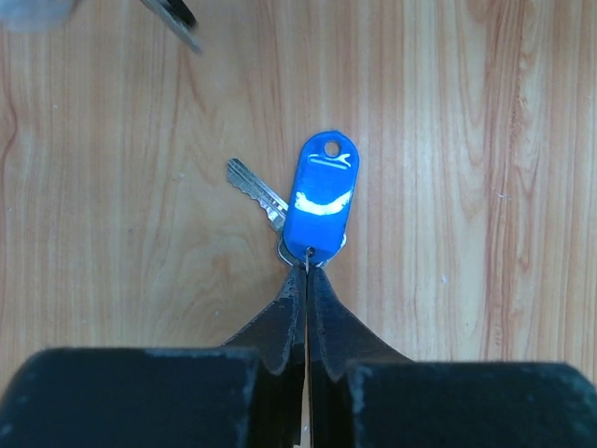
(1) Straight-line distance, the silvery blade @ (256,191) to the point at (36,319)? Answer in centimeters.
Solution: approximately 9.5cm
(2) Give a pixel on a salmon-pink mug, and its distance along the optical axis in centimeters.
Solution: I can't see the salmon-pink mug here.
